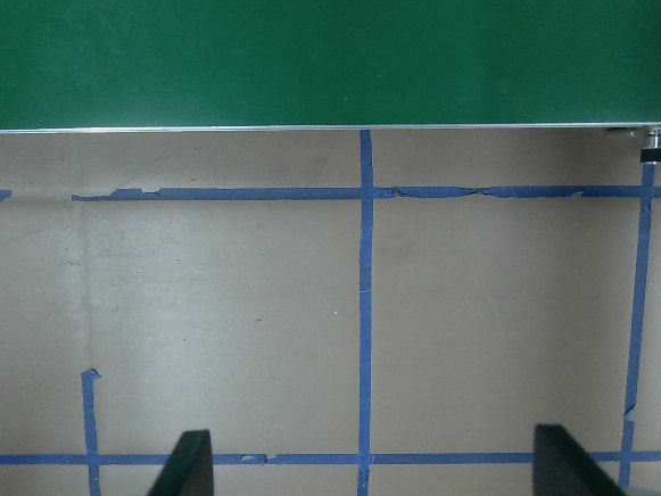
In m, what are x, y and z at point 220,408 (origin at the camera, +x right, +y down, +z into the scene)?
(-0.100, 0.146, 0.476)

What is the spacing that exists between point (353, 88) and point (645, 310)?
32.6cm

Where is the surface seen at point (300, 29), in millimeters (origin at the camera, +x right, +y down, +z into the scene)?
(-20, -151, 361)

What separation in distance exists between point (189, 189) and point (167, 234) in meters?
0.044

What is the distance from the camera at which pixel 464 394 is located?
47.4cm

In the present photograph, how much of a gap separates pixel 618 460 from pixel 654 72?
13.44 inches

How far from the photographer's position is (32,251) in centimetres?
45.6

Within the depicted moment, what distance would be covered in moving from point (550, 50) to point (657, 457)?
0.382 m

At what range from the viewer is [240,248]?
1.496ft

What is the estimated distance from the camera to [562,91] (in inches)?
14.46

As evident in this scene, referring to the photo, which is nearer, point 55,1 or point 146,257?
point 55,1

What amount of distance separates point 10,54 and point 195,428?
0.335 metres

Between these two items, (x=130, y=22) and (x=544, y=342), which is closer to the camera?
(x=130, y=22)

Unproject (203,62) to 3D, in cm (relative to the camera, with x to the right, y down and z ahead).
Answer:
(-8.8, -12.9, 36.3)

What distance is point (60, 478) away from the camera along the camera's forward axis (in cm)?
48.5

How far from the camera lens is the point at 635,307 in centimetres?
46.3

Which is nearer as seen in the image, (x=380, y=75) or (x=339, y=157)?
(x=380, y=75)

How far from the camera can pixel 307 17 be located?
36.0cm

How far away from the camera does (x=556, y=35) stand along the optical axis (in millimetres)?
364

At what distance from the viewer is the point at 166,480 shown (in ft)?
0.387

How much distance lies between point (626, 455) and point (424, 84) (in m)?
0.386
